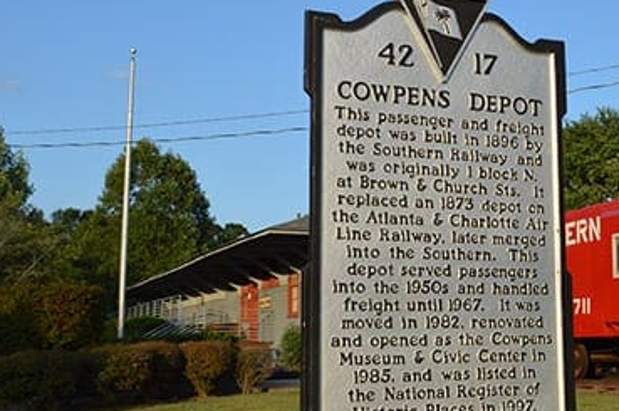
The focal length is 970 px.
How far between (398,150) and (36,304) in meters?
18.8

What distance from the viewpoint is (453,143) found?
12.3 ft

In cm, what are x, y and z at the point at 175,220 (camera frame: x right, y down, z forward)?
(-923, 104, 6913)

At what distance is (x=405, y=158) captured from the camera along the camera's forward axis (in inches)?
145

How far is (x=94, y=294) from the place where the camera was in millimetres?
22069

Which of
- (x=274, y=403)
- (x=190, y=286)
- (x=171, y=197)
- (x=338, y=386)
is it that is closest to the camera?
(x=338, y=386)

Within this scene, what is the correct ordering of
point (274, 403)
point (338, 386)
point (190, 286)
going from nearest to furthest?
point (338, 386), point (274, 403), point (190, 286)

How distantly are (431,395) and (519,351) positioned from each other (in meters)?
0.42

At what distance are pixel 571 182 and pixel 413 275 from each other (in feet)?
144

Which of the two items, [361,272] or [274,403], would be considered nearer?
[361,272]

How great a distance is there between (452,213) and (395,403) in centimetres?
75

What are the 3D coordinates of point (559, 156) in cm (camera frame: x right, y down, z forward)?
(103, -20, 393)

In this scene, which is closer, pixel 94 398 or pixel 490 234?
pixel 490 234

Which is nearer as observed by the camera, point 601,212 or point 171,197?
point 601,212

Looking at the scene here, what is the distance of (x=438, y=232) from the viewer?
12.1 feet

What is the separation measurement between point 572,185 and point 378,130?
4385 cm

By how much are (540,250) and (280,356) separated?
24.2m

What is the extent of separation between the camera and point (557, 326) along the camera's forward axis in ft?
12.5

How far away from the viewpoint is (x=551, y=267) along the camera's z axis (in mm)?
3821

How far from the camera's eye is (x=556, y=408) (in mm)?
3718

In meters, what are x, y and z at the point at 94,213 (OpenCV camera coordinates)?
(-15.55, 0.60, 73.30)

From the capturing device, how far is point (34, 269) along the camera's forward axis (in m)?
48.1

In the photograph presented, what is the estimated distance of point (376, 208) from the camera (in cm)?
362
